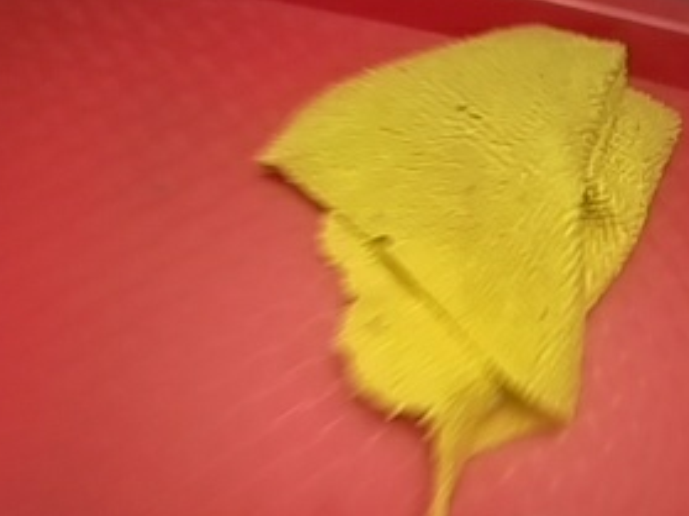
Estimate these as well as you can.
> Please verify whether the lens is less than 40 cm from the spot at pixel column 509, row 356. Reply YES or NO.
YES
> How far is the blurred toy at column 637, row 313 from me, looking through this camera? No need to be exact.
This photo doesn't show any blurred toy.
